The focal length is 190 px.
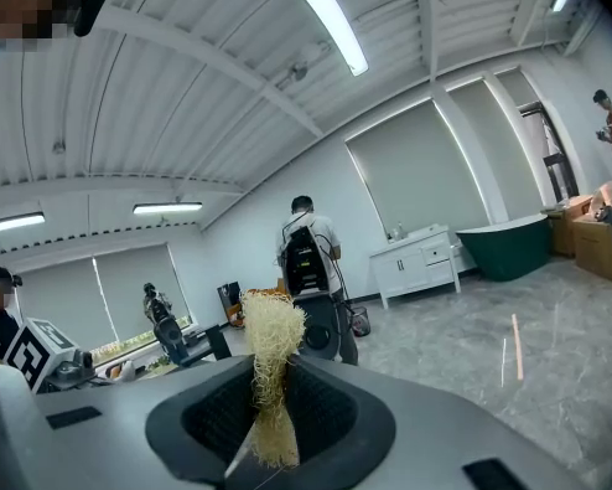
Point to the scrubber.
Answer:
[273,336]

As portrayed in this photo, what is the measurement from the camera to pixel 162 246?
369.5cm

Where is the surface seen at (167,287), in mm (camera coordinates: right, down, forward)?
(-3175, 932, 3534)

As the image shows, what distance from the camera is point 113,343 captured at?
2.194 metres

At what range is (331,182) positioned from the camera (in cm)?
311.4

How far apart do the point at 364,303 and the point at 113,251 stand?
496.4 cm

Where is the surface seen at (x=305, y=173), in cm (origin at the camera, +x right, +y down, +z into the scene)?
(0.7, -128.3, 328.7)

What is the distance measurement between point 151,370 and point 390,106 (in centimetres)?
448.8

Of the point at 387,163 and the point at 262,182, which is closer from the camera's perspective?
the point at 387,163

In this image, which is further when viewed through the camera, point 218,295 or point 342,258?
point 218,295

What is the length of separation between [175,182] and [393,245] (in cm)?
324.3

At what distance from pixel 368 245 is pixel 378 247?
6.19 inches

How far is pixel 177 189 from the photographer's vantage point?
2472 millimetres

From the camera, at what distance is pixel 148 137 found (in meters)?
1.528

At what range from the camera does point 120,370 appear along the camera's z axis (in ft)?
5.724

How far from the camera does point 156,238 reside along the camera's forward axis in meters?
3.524

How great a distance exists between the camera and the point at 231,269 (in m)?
4.374
